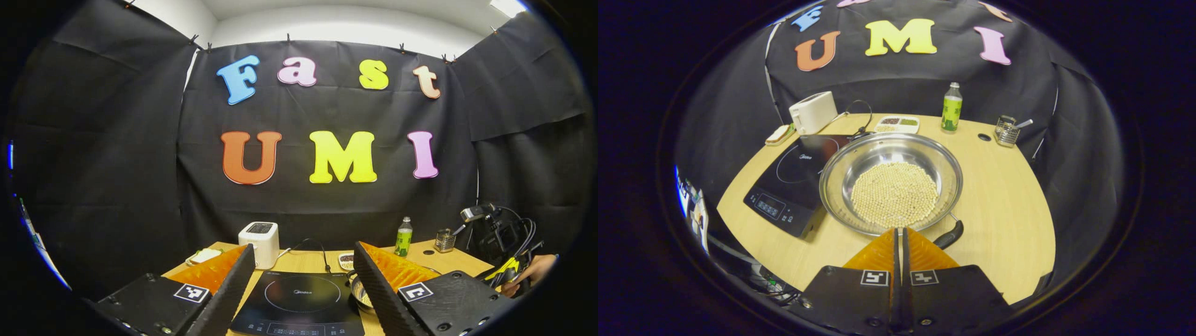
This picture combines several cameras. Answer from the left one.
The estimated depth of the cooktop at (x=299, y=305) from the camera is 13.6 inches.
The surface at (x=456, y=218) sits 29.9 inches from the camera.
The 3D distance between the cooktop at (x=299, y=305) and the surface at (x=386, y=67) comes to 53.4 inches.
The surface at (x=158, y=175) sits 29.6 inches from the camera.
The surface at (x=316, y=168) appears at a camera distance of 37.2 inches.
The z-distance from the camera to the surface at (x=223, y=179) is 36.3 inches.
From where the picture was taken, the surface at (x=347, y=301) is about 13.8 inches away.
